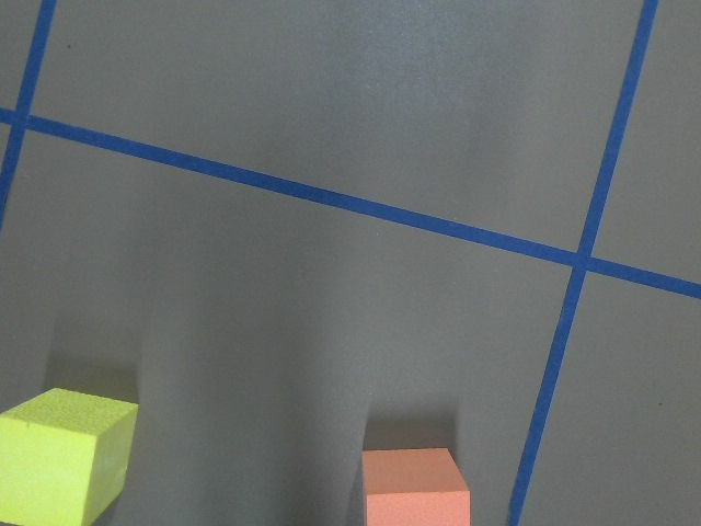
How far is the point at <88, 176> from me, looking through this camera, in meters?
0.347

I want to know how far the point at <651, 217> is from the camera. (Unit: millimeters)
350

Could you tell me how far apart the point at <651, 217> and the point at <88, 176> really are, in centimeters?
39.0

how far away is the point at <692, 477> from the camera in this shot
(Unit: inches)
14.0

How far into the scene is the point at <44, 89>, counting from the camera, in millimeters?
345

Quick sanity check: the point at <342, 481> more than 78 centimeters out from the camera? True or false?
False

